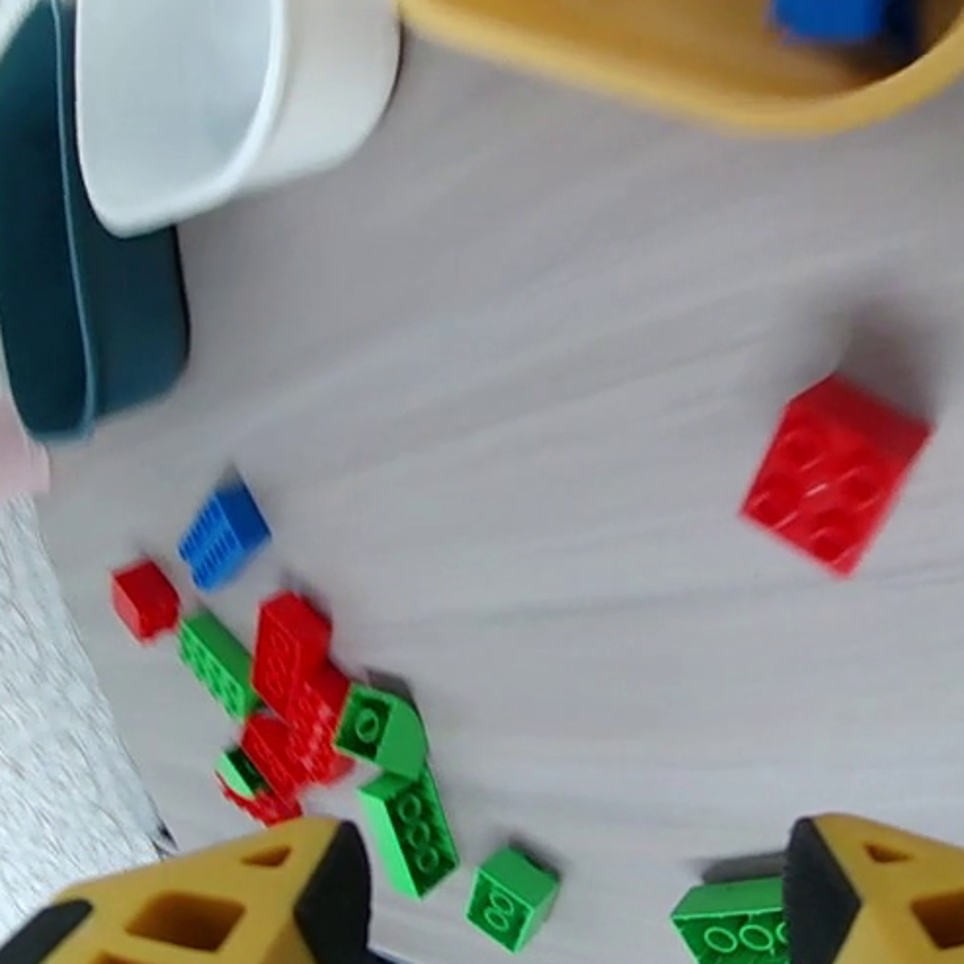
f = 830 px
A gripper closing on the lone red square brick needs an opening of about 31 mm.
The camera depth at the lone red square brick is 177 mm.
